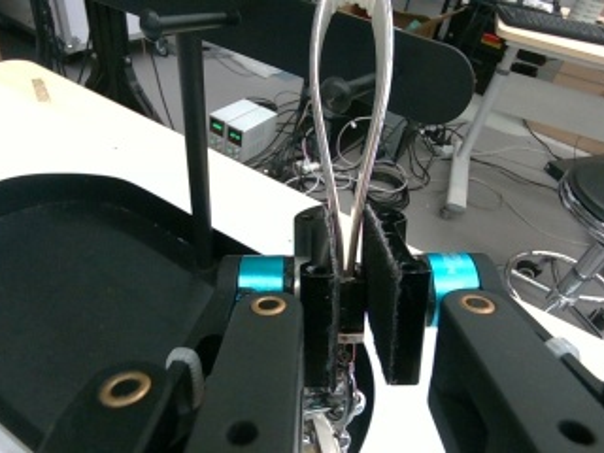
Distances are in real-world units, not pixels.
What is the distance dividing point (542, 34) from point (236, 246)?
1168 millimetres

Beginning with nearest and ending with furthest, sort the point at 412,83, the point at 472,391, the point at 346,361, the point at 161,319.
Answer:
the point at 472,391 < the point at 346,361 < the point at 412,83 < the point at 161,319

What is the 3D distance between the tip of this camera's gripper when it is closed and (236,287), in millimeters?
37

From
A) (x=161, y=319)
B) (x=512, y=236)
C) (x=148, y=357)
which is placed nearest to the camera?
(x=148, y=357)

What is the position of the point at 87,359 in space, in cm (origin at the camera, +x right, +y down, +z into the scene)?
(-12.1, 7.6, 23.2)

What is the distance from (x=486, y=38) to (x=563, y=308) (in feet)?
5.921

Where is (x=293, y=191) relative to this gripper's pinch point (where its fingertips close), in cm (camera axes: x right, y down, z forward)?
(-1.7, -4.0, 28.0)

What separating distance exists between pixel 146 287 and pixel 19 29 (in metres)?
2.034

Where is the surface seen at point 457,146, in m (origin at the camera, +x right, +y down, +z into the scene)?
(0.701, -0.361, 1.840)

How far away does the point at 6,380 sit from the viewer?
217 mm

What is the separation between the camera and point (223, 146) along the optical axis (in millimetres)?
1512

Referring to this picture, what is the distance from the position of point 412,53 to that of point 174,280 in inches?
8.58

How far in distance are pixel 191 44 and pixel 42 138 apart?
281 mm

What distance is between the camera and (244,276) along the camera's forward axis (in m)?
0.086

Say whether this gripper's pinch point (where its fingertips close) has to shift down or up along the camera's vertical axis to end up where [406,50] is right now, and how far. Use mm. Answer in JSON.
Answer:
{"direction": "up", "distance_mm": 61}

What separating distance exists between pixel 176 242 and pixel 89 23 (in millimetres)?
1060

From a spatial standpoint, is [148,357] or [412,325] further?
[148,357]

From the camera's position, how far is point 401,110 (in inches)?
5.34

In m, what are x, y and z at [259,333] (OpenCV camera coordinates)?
(-0.006, 0.016, 0.062)

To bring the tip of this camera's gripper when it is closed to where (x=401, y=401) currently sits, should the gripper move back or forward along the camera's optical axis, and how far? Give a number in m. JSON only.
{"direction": "forward", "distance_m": 0.131}

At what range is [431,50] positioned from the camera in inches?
4.84

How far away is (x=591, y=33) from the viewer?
1104 mm

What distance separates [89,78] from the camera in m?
1.208

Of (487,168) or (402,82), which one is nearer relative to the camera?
(402,82)

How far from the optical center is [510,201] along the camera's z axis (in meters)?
1.663

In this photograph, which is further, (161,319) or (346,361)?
(161,319)

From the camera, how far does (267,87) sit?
2060 millimetres
